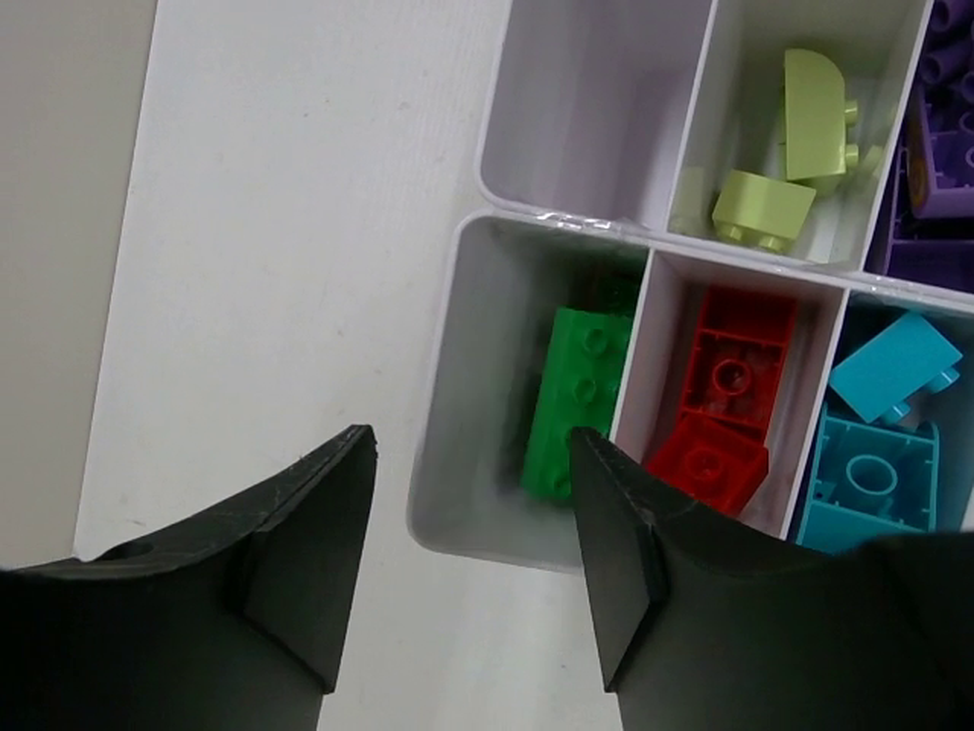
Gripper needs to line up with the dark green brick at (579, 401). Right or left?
right
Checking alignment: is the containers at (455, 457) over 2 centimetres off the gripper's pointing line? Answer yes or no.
Yes
